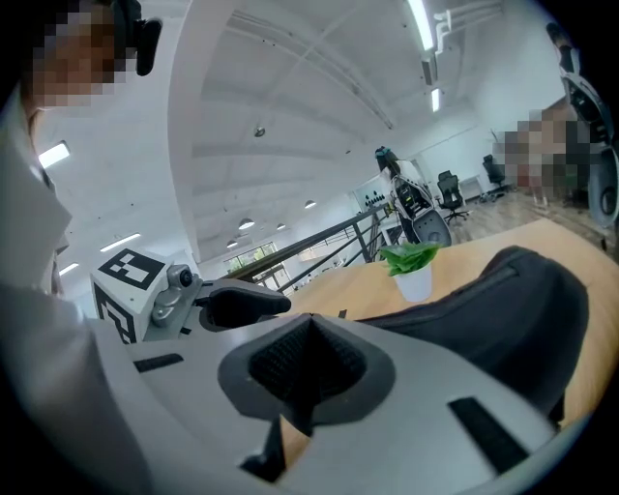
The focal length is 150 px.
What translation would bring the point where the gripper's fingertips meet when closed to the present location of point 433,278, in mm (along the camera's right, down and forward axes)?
(379, 55, 253)

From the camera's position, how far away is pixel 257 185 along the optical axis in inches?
195.72

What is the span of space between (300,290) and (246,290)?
723 mm

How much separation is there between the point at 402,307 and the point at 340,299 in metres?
0.248

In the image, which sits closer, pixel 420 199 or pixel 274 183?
pixel 420 199

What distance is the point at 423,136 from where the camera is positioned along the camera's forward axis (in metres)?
3.482

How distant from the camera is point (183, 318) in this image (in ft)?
0.341

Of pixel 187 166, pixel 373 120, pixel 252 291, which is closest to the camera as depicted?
pixel 252 291

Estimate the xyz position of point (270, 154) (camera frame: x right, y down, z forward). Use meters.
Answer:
(-1.187, -2.591, 3.771)

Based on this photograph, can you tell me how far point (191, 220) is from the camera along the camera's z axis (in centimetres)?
214.6

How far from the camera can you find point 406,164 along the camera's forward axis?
130.4 cm

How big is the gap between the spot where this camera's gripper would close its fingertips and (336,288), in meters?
0.578

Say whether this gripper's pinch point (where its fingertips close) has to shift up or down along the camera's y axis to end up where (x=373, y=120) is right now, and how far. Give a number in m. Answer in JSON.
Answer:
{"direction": "up", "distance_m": 4.001}

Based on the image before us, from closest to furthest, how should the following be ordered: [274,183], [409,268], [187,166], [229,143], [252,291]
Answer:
[252,291], [409,268], [187,166], [229,143], [274,183]

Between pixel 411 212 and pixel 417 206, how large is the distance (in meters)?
0.081

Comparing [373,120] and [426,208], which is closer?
[426,208]

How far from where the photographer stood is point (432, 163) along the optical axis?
3.710 meters

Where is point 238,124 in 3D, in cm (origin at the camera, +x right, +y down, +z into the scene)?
(-150.0, -245.9, 232.2)

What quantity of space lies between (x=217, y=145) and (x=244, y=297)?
3.889m

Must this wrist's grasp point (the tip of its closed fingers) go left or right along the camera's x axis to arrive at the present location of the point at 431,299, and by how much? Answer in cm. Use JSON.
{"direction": "right", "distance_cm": 30.8}

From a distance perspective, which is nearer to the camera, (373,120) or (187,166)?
(187,166)

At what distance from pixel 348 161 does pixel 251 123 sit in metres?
4.666

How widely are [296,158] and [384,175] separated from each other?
12.994ft

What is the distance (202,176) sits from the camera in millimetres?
3188

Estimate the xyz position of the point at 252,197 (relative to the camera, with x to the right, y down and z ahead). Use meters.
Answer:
(-2.373, -1.860, 5.565)

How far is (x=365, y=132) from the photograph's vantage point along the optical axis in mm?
4298

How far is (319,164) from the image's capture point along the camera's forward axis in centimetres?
555.8
